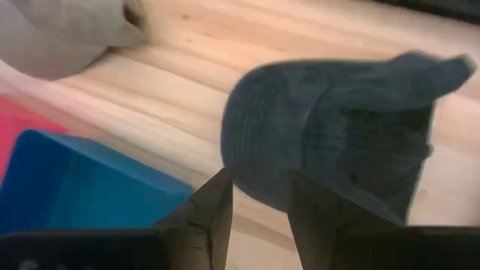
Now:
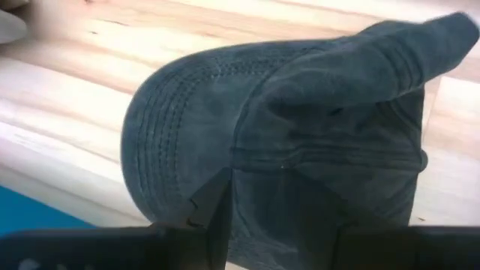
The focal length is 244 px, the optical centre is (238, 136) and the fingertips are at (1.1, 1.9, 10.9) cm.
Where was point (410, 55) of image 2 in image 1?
[427, 83]
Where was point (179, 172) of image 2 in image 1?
[264, 147]
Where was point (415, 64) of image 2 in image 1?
[430, 89]
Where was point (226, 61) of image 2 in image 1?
[295, 73]
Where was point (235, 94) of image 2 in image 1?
[305, 98]
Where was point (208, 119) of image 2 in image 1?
[287, 113]
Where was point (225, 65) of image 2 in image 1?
[294, 75]
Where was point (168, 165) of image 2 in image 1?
[256, 142]
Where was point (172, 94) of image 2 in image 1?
[259, 94]
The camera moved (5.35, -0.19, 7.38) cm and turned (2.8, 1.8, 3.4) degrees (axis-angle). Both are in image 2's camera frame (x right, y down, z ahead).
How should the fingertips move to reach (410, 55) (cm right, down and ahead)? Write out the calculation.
Same point in image 1: (427, 83)
Lens distortion: small
With the camera's turn undone = (427, 83) rotated by (-2.8, -1.8, -3.4) degrees = (410, 86)
Shift in y = 86 − 55 = 31 px
Pixels from centre = 86 − 136 = -50 px
Depth = (focal length × move down − pixels from centre × move ahead) / shift = (244 × (-0.19) − (-50) × 7.38) / 31 = (-46.36 − (-369)) / 31 = 322.64 / 31 = 10.4 cm
Right of the camera ≈ 7.5 cm
Down from the camera ≈ -3.5 cm
Offset = (right, down, depth) − fingertips = (7.5, -3.5, 10.4) − (1.1, 1.9, 10.9) = (6.4, -5.4, -0.5) cm
Between the fingers? no
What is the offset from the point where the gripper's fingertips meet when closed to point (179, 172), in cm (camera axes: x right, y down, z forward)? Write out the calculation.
Same point in image 1: (264, 147)
Lens distortion: small
With the camera's turn undone = (264, 147) rotated by (-2.8, -1.8, -3.4) degrees = (257, 158)
Shift in x = 257 − 179 = 78 px
Pixels from centre = 257 − 238 = 19 px
Depth = (focal length × move right − pixels from centre × move ahead) / shift = (244 × 5.35 − 19 × 7.38) / 78 = (1305.4 − 140.22) / 78 = 1165.18 / 78 = 14.9 cm
Right of the camera = (x − centre x) × depth / focal length = (179 − 238) × 14.9 / 244 = -3.6 cm
Down from the camera = (y − centre y) × depth / focal length = (172 − 136) × 14.9 / 244 = 2.2 cm
Offset = (right, down, depth) − fingertips = (-3.6, 2.2, 14.9) − (1.1, 1.9, 10.9) = (-4.7, 0.3, 4.0) cm
Between the fingers? no
